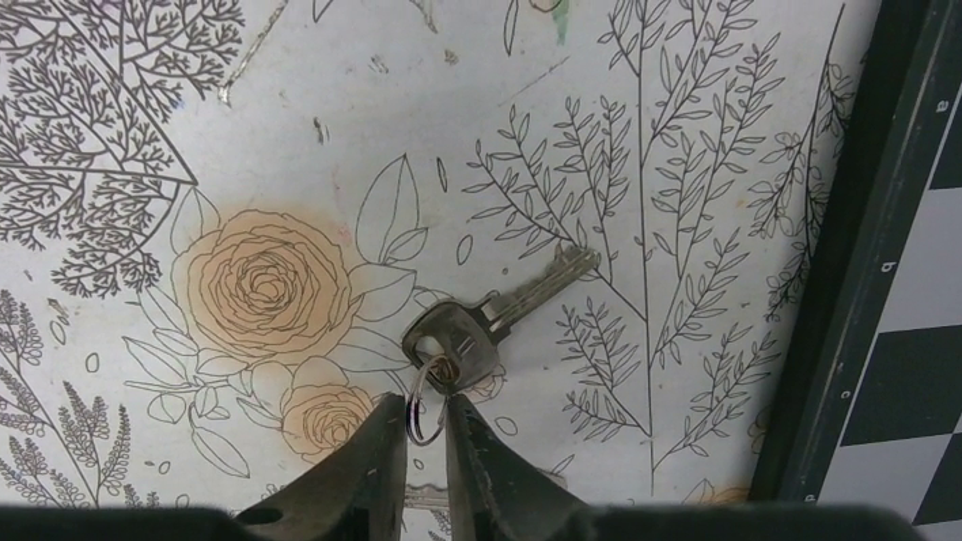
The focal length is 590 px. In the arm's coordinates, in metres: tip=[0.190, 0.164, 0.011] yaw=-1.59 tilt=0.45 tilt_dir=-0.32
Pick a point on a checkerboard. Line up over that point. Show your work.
Checkerboard: pixel (916, 454)
Spot straight below the gripper: (420, 388)
Error right in the image ≈ 0.140 m
Error up in the image ≈ -0.024 m
Image right, in the arm's axes = (cos(yaw), sin(yaw)) = (cos(-1.59), sin(-1.59)) = (-0.019, -1.000)
Image up, in the arm's axes = (-sin(yaw), cos(yaw)) = (1.000, -0.019)
Move = error right × image right + error up × image up = 0.140 × (-0.019, -1.000) + (-0.024) × (1.000, -0.019) = (-0.027, -0.140) m
Target = tip + move = (0.190, 0.164) + (-0.027, -0.140) = (0.163, 0.024) m
Length of the move = √((-0.027)² + (-0.140)²) = 0.143 m
Lined up before moving (within 0.02 m)? 0.143 ≥ 0.02, so no
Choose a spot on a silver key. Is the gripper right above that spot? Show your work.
Silver key: pixel (468, 329)
Spot straight below the gripper: (420, 388)
Error right in the image ≈ 0.012 m
Error up in the image ≈ 0.017 m
Image right, in the arm's axes = (cos(yaw), sin(yaw)) = (cos(-1.59), sin(-1.59)) = (-0.019, -1.000)
Image up, in the arm's axes = (-sin(yaw), cos(yaw)) = (1.000, -0.019)
Move = error right × image right + error up × image up = 0.012 × (-0.019, -1.000) + 0.017 × (1.000, -0.019) = (0.017, -0.012) m
Target = tip + move = (0.190, 0.164) + (0.017, -0.012) = (0.207, 0.152) m
Length of the move = √(0.017² + (-0.012)²) = 0.021 m
Lined up (within 0.02 m)? 0.021 ≥ 0.02, so no
